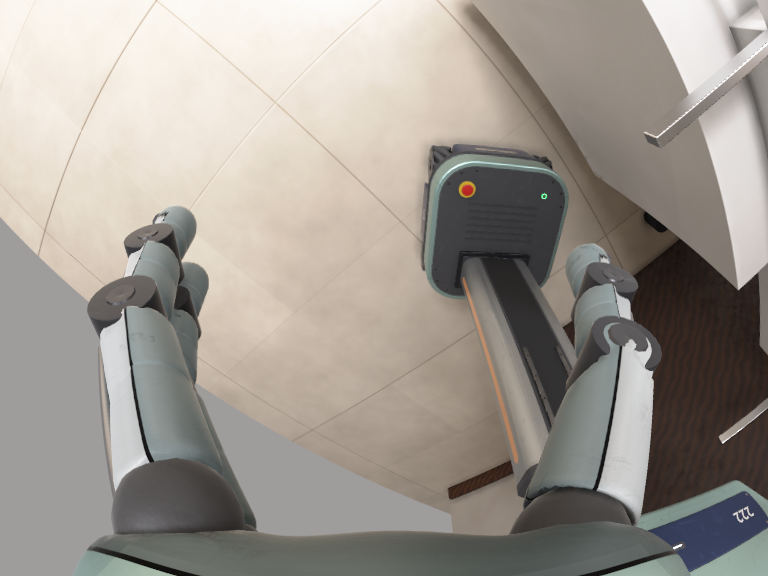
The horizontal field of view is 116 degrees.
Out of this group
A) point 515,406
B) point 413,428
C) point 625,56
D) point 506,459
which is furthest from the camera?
point 506,459

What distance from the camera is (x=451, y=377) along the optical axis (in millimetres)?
1789

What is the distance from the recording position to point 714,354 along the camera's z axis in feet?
3.176

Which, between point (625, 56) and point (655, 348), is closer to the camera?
point (655, 348)

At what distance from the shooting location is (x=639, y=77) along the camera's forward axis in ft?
1.409

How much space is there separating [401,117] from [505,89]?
35.6 cm

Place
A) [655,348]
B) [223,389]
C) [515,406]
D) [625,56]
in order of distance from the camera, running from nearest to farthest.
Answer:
[655,348] → [625,56] → [515,406] → [223,389]

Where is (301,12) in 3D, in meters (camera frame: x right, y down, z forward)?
(-0.253, -0.844, 0.930)

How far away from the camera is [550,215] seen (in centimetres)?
105.2

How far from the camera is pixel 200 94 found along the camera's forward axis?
105.7 cm

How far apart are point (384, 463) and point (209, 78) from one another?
2260mm

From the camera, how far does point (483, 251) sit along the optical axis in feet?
3.681

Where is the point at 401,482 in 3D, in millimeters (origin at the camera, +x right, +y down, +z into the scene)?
(122, 1356, 2404)

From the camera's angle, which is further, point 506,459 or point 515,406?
point 506,459

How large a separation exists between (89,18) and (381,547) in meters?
1.680

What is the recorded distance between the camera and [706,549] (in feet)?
0.735

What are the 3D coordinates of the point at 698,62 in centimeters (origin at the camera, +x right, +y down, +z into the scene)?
(41.5, -29.7, 31.3)

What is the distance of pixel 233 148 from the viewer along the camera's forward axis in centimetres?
117.3

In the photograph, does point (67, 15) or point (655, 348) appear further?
point (67, 15)

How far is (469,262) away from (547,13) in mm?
719

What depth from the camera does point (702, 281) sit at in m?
1.155

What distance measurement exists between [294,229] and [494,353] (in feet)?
2.858

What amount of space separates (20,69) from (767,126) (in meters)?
2.295
